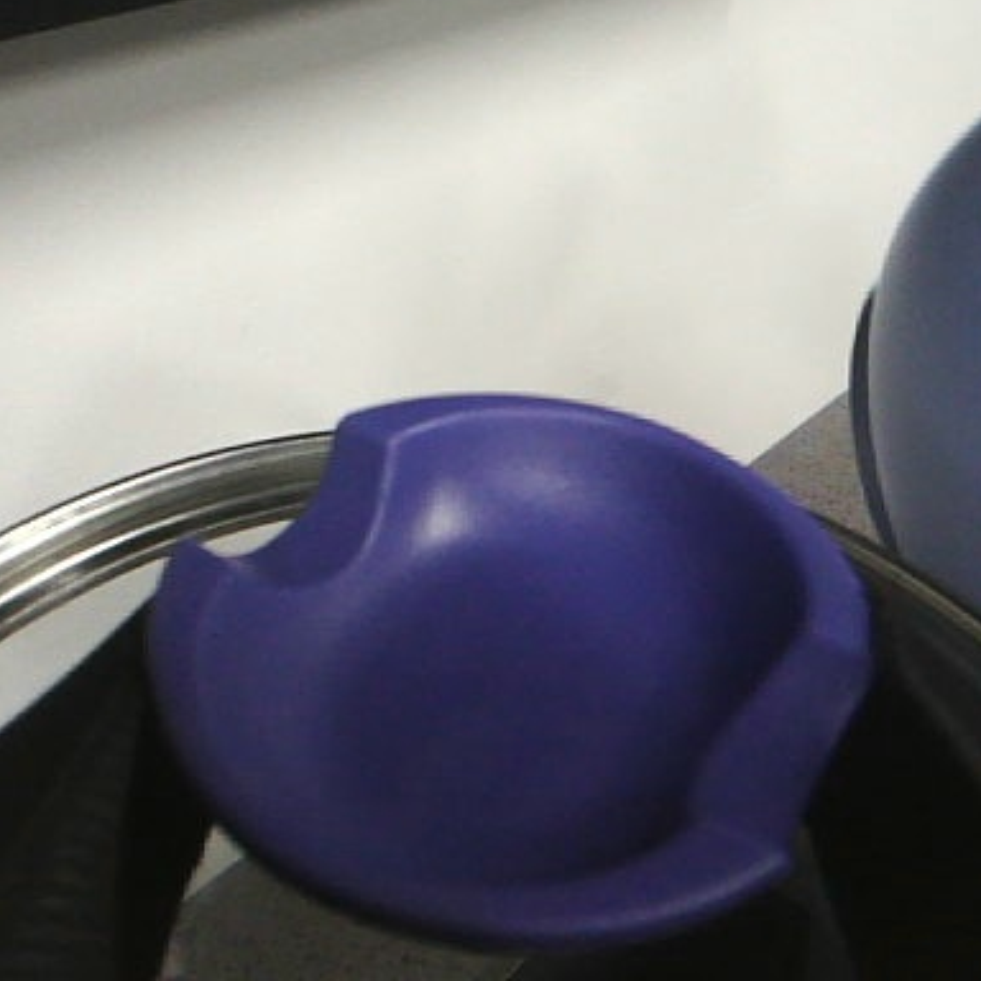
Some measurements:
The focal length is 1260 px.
Looking through the camera, the dark blue lid knob is about 106 millimetres away.
The real width of the dark blue lid knob is roughly 50 millimetres.
